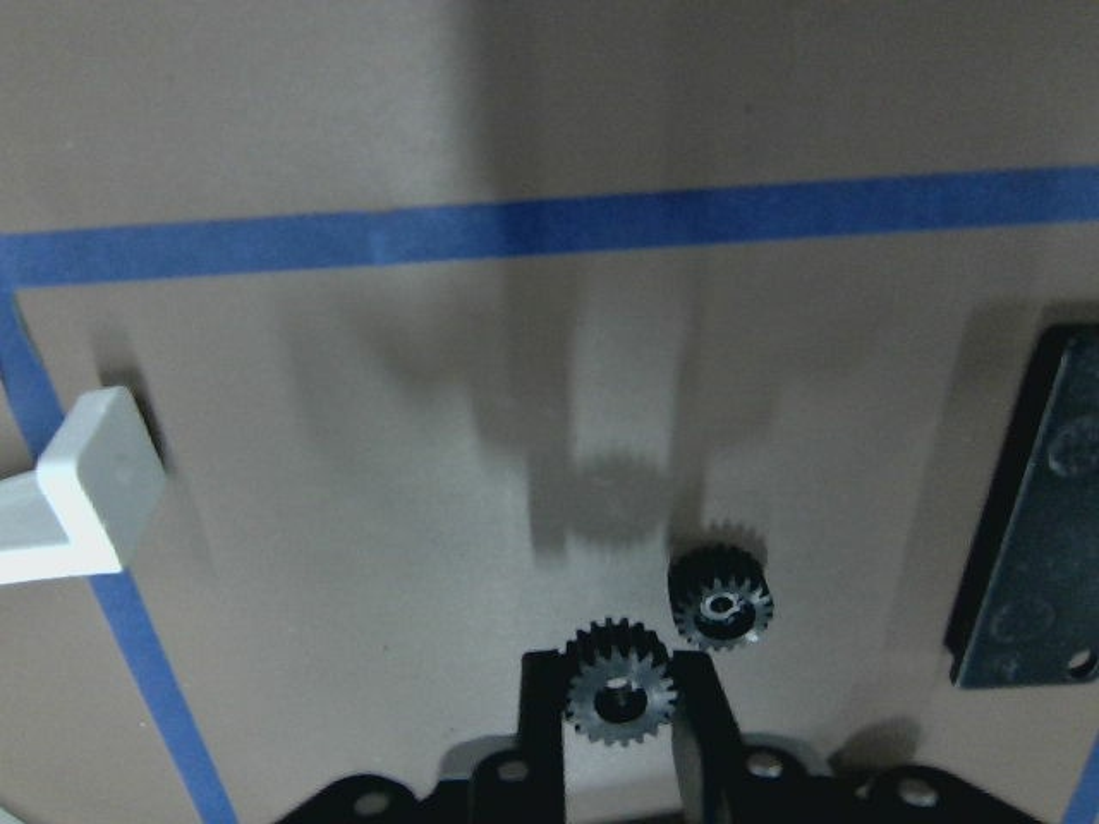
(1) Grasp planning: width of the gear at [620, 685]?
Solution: About 2 centimeters across.
